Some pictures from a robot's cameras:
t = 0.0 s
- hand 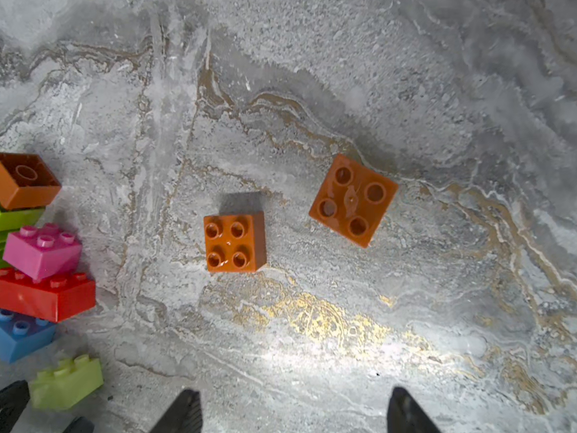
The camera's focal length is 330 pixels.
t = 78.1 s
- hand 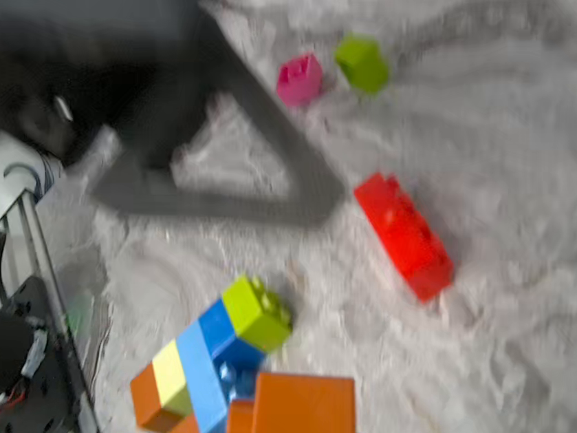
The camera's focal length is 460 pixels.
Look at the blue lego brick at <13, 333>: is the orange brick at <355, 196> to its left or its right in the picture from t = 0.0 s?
Right
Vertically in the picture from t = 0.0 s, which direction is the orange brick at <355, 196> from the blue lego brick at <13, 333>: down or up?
Up
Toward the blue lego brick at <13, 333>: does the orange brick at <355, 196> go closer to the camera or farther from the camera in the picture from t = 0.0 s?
Farther
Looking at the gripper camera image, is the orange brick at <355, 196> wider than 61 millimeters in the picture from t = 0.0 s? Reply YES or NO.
NO
